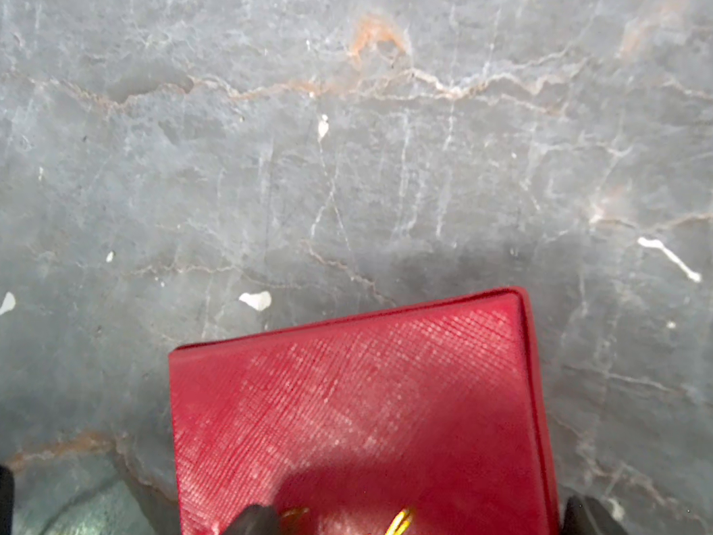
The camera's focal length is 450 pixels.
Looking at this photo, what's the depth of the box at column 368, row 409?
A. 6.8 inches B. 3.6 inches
B.
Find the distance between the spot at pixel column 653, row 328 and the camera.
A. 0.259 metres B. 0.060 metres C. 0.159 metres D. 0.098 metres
D.
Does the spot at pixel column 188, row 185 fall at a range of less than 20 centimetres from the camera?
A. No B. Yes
B.
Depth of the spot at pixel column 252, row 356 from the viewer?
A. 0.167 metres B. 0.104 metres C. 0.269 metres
B.
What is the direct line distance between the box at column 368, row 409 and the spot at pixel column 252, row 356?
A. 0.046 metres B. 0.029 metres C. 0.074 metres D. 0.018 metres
B.
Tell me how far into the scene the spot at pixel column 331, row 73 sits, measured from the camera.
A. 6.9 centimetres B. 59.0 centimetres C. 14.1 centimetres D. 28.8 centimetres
C.
